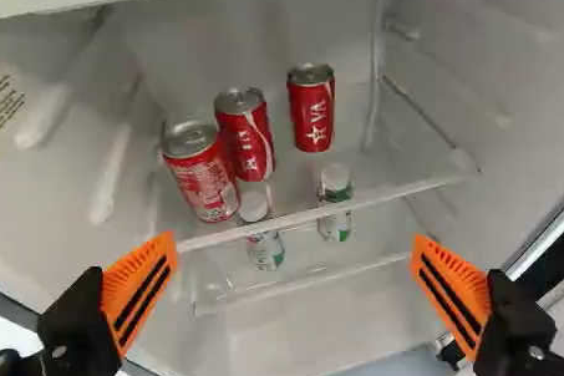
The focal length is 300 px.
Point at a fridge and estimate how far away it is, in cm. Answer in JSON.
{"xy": [492, 9], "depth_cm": 28.3}
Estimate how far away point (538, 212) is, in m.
0.29
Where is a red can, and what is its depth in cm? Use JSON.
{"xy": [240, 108], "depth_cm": 31.2}
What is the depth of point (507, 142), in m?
0.31
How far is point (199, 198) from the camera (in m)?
0.30
